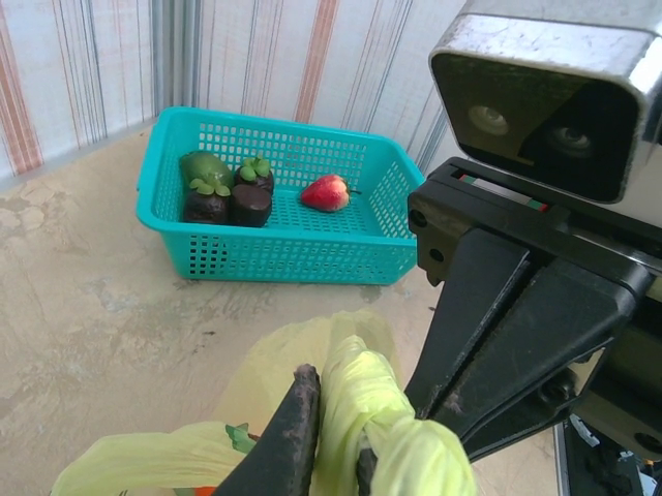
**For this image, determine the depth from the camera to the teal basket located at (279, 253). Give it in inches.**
17.0

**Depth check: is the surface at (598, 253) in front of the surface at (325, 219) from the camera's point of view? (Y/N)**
Y.

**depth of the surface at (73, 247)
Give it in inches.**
18.0

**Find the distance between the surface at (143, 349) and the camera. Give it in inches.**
15.2

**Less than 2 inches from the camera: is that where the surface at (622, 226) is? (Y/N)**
N.

